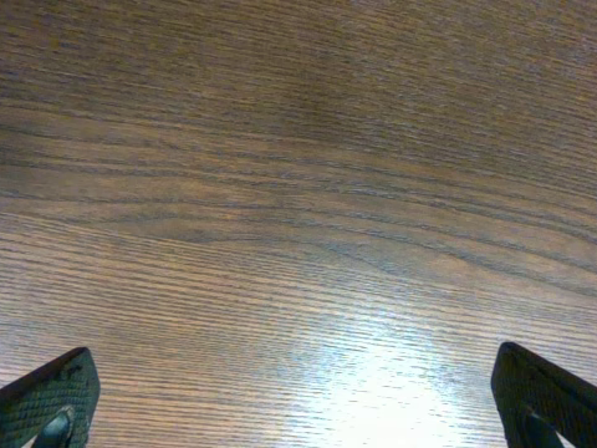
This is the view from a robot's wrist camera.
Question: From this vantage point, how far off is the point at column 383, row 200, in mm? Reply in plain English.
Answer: The point at column 383, row 200 appears at a camera distance of 146 millimetres.

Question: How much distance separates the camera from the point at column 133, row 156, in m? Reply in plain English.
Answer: From the viewpoint of this photo, the point at column 133, row 156 is 0.130 metres away.

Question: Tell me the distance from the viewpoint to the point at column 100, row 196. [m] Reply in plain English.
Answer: Along the camera's viewing axis, the point at column 100, row 196 is 0.131 metres out.

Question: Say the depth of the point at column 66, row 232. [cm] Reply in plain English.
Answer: The point at column 66, row 232 lies at roughly 13.2 centimetres from the camera.

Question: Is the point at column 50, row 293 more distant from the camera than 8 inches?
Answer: No.

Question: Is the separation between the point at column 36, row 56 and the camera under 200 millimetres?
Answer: Yes.

